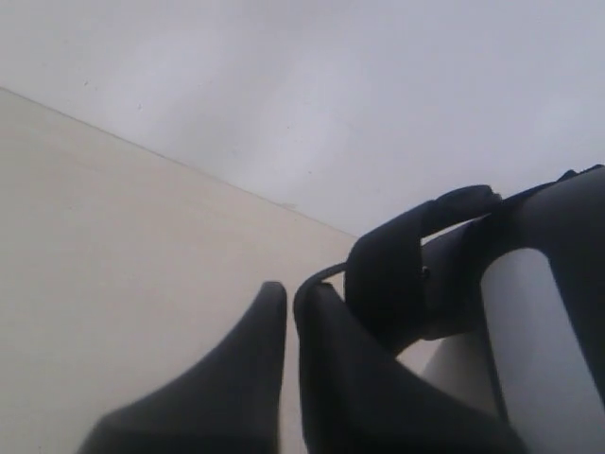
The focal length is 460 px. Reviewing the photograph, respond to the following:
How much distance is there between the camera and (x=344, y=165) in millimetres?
566

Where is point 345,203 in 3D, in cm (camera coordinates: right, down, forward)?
(5.9, -0.3, 61.3)

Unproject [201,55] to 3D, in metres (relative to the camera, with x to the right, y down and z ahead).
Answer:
(-0.098, -0.149, 0.461)

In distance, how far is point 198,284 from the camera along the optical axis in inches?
16.74

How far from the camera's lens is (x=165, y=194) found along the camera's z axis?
470 millimetres

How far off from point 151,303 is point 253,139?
228 millimetres

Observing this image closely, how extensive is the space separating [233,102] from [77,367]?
0.29 meters

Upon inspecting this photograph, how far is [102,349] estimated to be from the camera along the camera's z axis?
341 millimetres

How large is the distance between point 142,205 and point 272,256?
0.14m

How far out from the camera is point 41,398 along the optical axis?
30.0 centimetres

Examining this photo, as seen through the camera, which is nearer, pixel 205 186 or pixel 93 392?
pixel 93 392

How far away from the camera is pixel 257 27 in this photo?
17.38 inches

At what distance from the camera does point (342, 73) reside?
476 millimetres

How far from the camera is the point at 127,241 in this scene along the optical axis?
41.0 cm

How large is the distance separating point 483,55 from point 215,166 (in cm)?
30.7

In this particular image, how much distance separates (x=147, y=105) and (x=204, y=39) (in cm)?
10.4

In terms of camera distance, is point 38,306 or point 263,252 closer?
point 38,306

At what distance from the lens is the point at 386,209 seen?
0.62 m

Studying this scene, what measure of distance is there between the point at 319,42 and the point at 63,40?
9.64 inches

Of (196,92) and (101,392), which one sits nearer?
(101,392)

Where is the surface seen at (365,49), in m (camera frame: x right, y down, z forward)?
(0.063, -0.153, 0.457)
